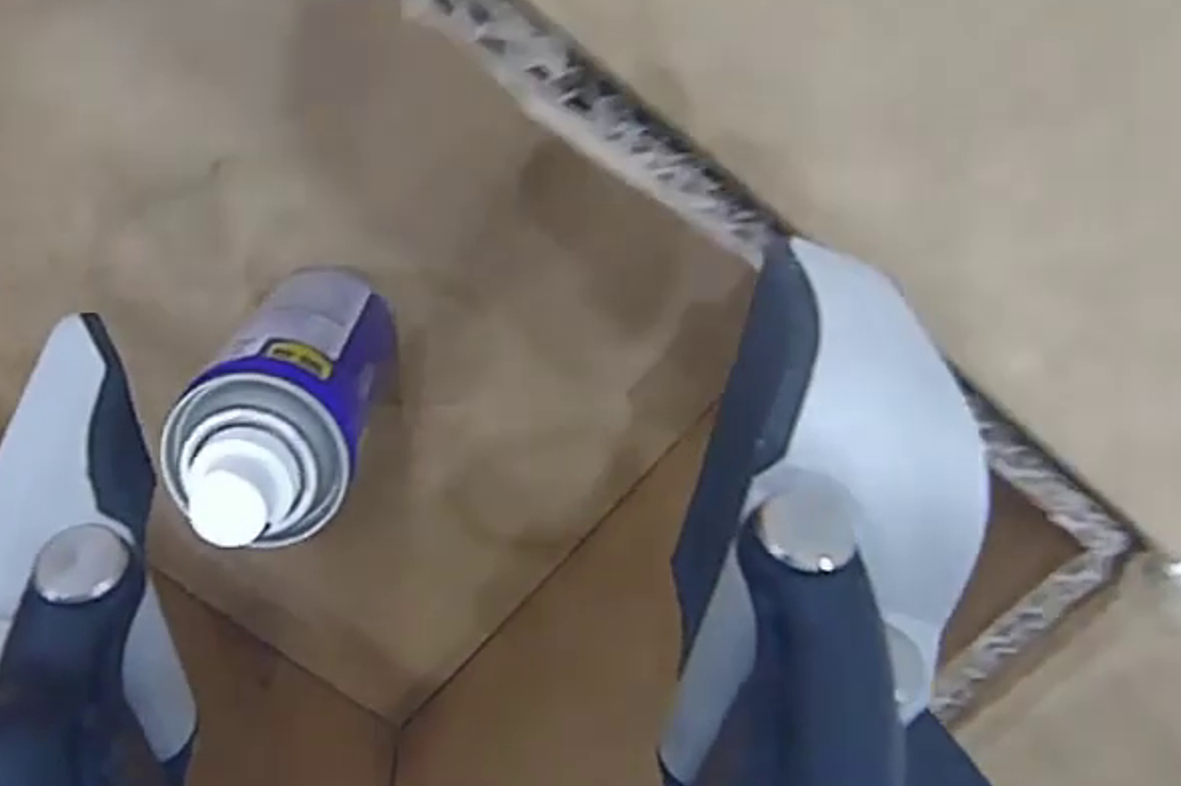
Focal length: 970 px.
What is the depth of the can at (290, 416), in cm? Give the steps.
True size ~ 4.1 cm
Endpoints: (222, 353), (356, 477)
Apparent size = sqrt((356 - 222)**2 + (477 - 353)**2) = 183 px
Distance = focal length * true size / apparent size = 970 * 4.1 / 183 = 21.7 cm
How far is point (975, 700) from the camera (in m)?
0.164
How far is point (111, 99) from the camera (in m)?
0.286
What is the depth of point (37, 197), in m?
0.296
